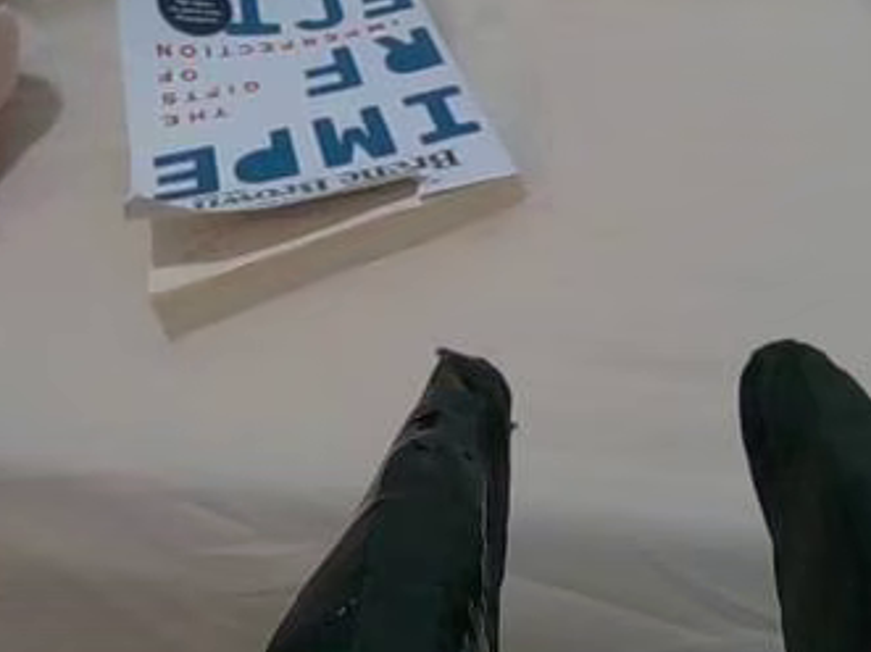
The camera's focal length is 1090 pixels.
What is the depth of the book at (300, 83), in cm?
48.0
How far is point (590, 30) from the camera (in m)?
0.487
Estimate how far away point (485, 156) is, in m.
0.412
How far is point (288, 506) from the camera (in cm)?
33.4
